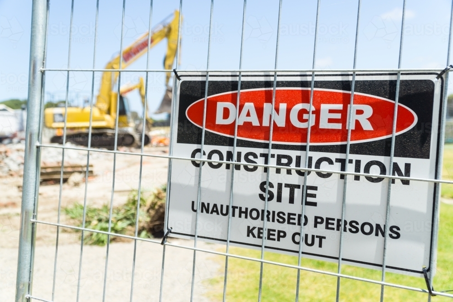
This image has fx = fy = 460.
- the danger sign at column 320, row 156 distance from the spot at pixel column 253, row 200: 18.2 centimeters
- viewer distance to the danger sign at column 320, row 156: 102.1 centimeters
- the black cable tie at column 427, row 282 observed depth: 96.3 centimeters
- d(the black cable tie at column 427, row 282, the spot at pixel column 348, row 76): 46.8 centimeters
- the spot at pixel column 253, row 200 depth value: 105.7 centimeters
